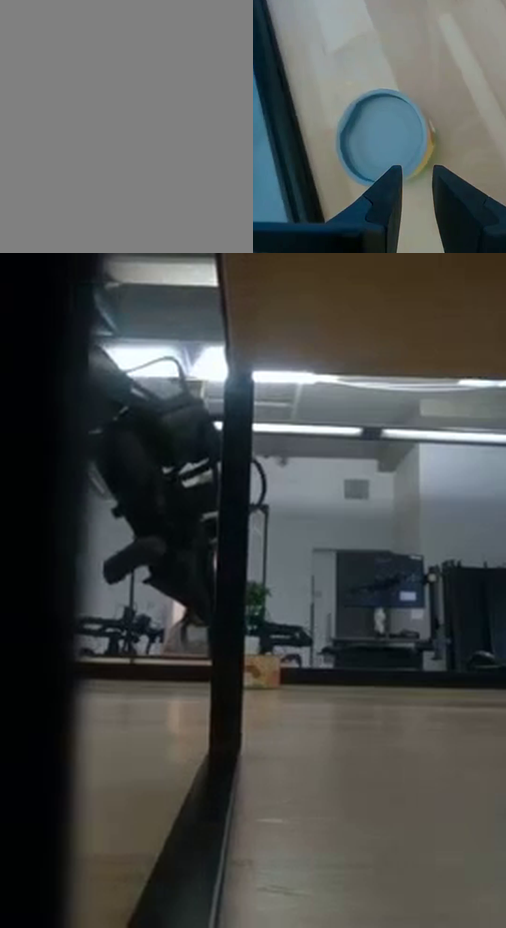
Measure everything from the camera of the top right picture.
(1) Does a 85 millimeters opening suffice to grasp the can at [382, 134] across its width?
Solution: Yes.
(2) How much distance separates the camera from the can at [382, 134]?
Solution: About 163 millimeters.
